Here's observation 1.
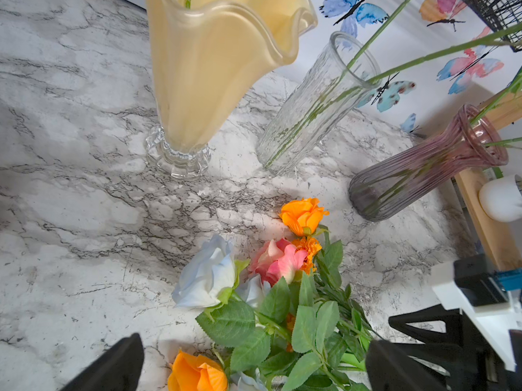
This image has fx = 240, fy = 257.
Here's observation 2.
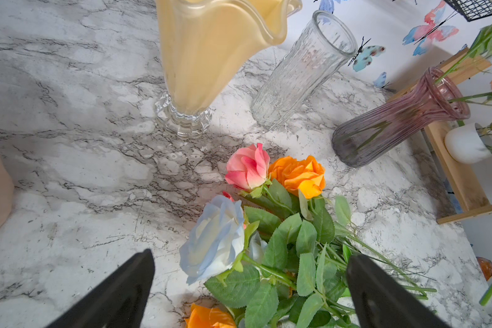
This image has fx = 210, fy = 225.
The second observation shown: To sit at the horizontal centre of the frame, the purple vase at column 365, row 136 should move left.
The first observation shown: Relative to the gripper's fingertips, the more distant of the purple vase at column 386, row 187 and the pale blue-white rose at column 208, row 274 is the purple vase.
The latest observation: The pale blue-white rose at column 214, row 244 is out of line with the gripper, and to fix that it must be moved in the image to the right.
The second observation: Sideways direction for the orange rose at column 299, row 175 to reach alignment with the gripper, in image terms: left.
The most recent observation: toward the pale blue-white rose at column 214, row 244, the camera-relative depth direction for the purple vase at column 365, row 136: closer
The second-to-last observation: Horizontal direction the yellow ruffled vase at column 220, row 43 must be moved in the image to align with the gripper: right.
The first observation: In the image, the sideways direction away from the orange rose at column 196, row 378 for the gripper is right.
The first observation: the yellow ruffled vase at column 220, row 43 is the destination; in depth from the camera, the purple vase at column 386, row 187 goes closer
